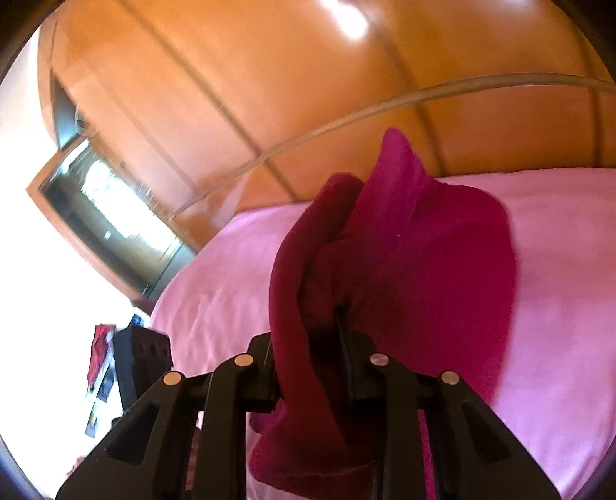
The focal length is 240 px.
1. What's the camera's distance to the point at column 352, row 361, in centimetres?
The camera sees the point at column 352, row 361 at a depth of 8.0 centimetres.
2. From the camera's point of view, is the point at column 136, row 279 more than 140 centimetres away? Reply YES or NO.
YES.
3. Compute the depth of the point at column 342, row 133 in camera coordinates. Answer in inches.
From where the picture was taken, the point at column 342, row 133 is about 16.5 inches away.
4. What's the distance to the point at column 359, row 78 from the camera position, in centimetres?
The point at column 359, row 78 appears at a camera distance of 31.0 centimetres.
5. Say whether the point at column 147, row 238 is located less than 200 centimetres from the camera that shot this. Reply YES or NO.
NO.
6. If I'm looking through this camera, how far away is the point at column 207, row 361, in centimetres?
Along the camera's viewing axis, the point at column 207, row 361 is 33.0 centimetres out.
